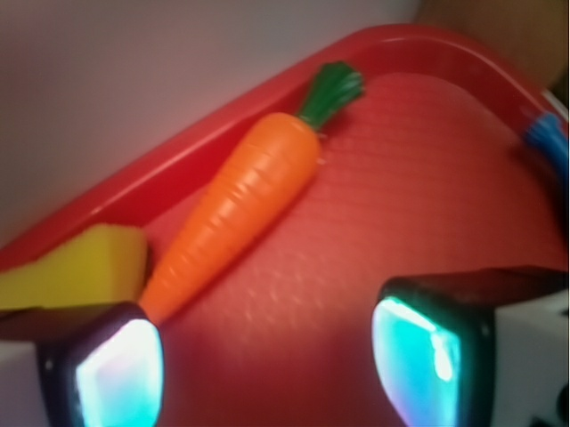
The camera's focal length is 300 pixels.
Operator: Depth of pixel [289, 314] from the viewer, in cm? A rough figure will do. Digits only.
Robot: 11
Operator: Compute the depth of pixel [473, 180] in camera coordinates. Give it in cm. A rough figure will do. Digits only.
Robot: 13
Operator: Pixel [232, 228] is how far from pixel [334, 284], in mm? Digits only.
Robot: 46
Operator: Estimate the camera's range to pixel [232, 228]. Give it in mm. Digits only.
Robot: 106
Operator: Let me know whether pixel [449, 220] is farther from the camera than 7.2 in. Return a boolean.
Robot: False
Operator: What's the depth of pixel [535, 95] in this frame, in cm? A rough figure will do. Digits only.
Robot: 12
